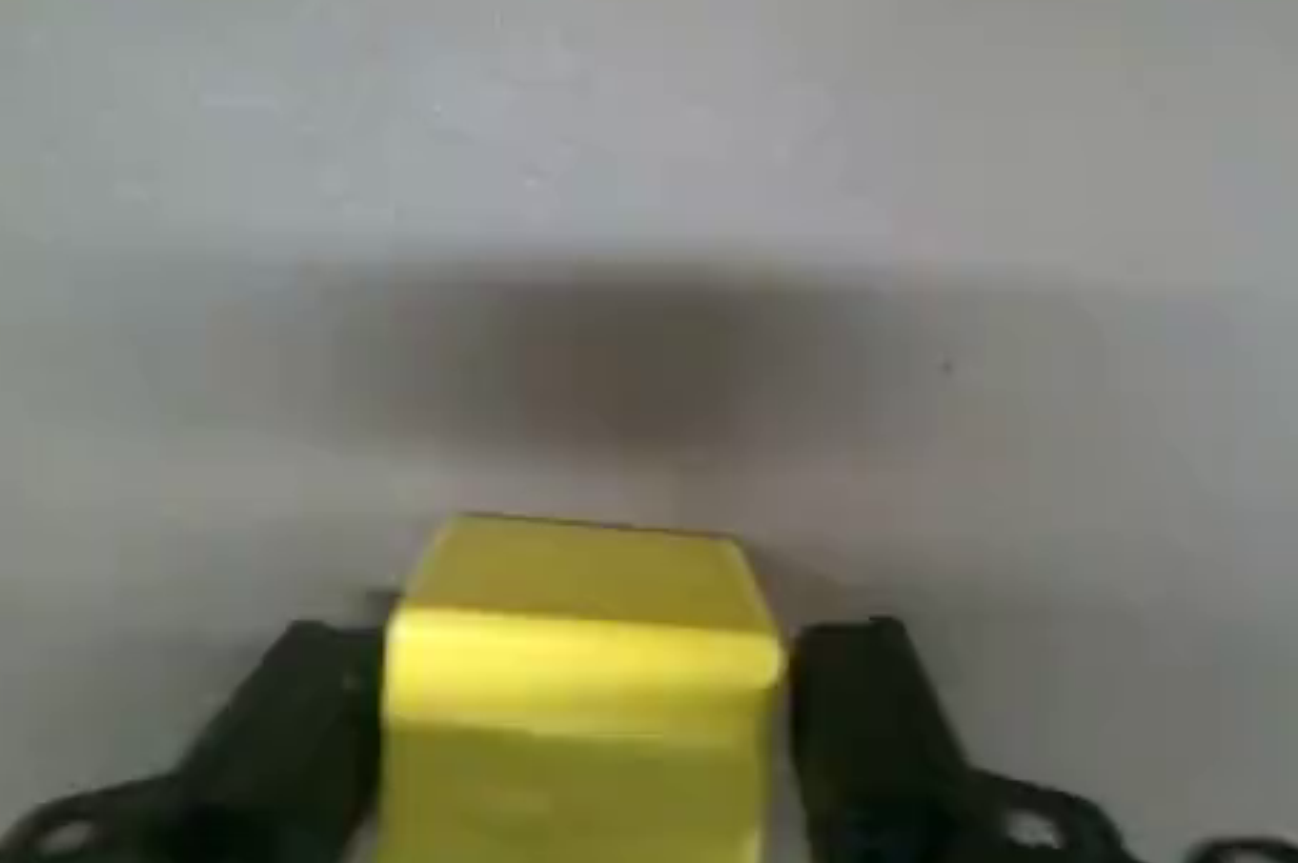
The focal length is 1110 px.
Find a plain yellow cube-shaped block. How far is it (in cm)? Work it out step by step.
Location: (584, 672)
Opposite edges: (384, 743), (764, 766)
Apparent size = sqrt((764 - 384)^2 + (766 - 743)^2) = 381 px
True size ≈ 4.4 cm
Distance from the camera = focal length * true size / apparent size = 1110 * 4.4 / 381 = 12.8 cm
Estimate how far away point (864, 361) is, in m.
0.184
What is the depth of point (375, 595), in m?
0.181
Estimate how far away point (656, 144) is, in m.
0.180
